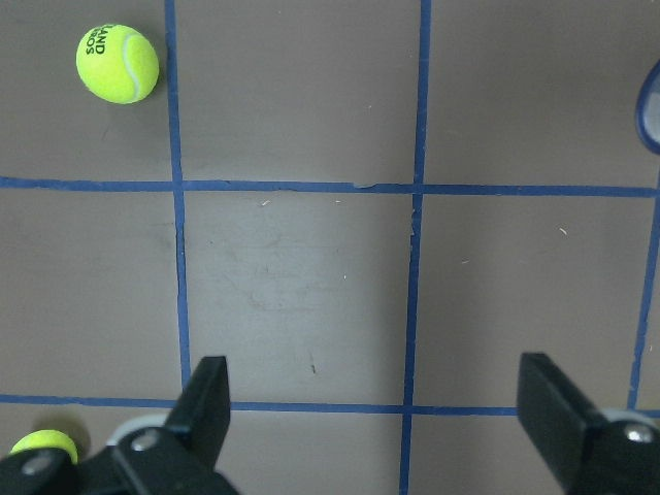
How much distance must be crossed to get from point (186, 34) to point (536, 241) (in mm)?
397

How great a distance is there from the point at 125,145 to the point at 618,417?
588mm

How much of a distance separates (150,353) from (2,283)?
0.169 m

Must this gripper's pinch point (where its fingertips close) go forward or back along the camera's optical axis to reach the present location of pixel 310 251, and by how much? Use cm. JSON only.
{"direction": "forward", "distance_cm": 33.3}

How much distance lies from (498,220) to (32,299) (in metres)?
0.490

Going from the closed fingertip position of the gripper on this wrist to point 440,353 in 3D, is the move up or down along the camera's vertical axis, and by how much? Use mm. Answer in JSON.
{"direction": "down", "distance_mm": 75}

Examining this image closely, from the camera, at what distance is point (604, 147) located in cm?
46.7

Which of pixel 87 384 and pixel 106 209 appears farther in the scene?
pixel 87 384

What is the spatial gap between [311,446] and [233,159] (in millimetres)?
321

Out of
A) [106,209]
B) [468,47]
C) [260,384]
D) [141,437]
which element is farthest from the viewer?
[260,384]

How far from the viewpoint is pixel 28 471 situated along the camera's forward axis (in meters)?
0.089

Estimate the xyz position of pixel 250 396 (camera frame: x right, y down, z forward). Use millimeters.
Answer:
(-96, 164, 524)

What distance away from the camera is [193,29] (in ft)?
1.487

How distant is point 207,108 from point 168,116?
39 millimetres

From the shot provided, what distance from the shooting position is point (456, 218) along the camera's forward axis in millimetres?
483

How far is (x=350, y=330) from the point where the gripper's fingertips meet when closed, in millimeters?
352

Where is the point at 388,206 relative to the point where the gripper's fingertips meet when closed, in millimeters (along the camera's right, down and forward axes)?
(38, -78, 323)

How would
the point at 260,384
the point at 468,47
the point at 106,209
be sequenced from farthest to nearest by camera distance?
the point at 260,384
the point at 106,209
the point at 468,47

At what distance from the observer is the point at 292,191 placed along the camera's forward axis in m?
0.481

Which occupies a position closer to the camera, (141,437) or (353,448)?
(141,437)

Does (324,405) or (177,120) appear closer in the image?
(177,120)

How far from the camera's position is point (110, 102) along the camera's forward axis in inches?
18.40

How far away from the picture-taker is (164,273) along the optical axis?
0.499m

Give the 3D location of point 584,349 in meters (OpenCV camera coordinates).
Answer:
(0.259, 0.109, 0.507)

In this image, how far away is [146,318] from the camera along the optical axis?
0.509m

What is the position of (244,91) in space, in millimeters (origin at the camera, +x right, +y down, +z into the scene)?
(-90, -149, 463)

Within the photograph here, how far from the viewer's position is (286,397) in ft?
1.716
